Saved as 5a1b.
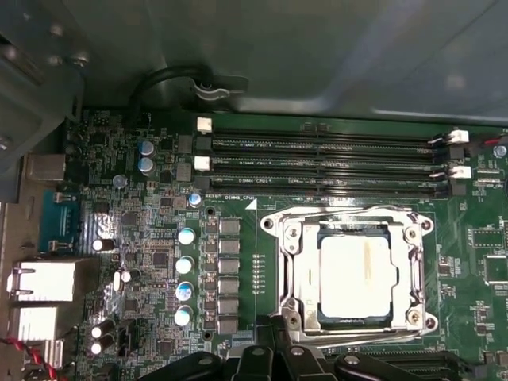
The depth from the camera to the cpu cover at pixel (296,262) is seventeen centimetres.
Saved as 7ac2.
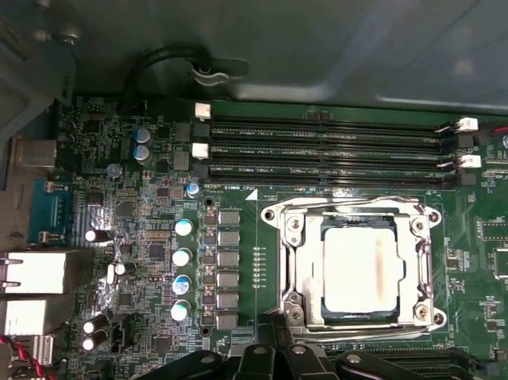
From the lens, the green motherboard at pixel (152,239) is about sixteen centimetres away.
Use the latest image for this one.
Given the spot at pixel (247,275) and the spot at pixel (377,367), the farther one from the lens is the spot at pixel (247,275).
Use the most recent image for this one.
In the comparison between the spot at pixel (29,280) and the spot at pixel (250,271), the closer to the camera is the spot at pixel (29,280).
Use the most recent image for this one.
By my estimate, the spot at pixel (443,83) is sixteen centimetres from the camera.
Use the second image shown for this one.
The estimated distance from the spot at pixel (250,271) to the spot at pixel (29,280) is ten centimetres.
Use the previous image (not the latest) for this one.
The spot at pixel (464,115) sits nineteen centimetres from the camera.
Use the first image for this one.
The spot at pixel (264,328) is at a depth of fourteen centimetres.
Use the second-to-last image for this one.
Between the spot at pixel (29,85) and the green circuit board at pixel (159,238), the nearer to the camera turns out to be the spot at pixel (29,85).
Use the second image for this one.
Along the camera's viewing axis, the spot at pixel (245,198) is seventeen centimetres out.
